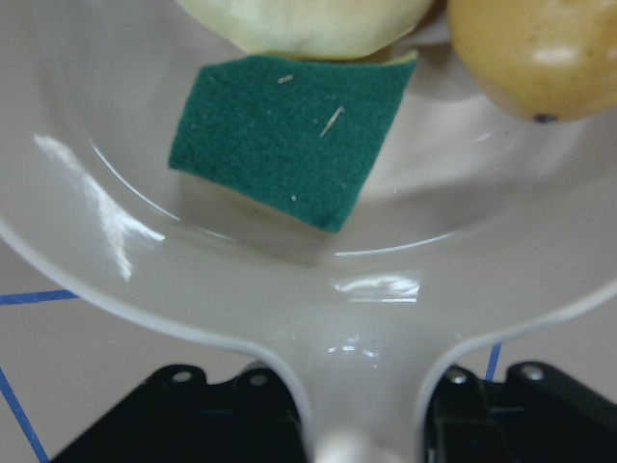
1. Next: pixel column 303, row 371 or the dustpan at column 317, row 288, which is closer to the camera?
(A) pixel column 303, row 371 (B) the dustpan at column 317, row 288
A
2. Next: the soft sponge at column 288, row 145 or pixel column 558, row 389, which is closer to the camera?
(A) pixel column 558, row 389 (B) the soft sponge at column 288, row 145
A
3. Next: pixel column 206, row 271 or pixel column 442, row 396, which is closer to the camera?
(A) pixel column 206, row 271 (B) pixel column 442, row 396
B
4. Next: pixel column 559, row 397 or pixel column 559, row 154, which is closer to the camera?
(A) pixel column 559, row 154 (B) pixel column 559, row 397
B
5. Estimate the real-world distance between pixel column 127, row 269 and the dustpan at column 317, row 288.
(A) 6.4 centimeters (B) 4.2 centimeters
A
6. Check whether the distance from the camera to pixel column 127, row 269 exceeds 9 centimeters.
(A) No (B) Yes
B
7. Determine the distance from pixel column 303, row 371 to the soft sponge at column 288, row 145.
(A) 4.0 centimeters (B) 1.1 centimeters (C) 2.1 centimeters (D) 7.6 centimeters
D
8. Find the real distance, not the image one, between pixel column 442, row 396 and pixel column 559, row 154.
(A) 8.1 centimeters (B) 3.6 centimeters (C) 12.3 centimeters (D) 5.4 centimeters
C
